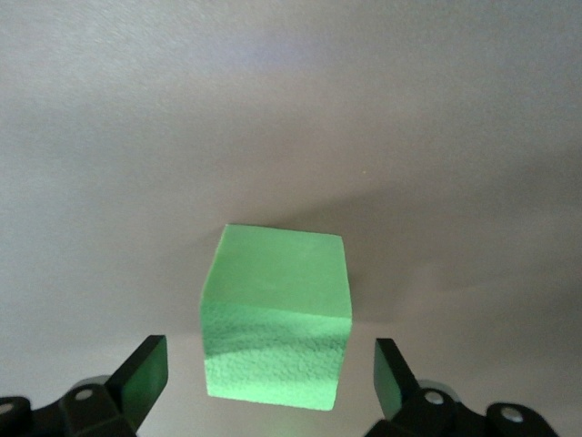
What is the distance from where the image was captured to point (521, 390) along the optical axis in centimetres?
23.1

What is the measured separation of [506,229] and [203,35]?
0.542 ft

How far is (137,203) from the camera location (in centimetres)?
17.9

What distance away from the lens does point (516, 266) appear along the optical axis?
0.183 metres

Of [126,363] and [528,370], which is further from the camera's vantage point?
[528,370]

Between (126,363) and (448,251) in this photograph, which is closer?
(126,363)

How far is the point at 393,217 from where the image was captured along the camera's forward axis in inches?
6.84

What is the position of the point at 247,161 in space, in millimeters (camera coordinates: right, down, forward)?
(-21, -28, 164)

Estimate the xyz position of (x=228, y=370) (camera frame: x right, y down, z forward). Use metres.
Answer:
(-0.027, 0.061, 0.144)

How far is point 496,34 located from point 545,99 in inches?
1.37

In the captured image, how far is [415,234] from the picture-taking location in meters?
0.178

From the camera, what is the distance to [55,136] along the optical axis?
16.4 centimetres

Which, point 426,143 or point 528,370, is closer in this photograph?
point 426,143

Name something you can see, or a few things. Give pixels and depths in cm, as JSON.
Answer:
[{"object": "green block", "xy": [275, 314], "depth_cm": 12.9}]

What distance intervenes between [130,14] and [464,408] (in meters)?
0.183

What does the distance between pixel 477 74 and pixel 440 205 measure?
5.9 cm

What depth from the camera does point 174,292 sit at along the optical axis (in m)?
0.208

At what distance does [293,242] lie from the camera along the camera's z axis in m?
0.168
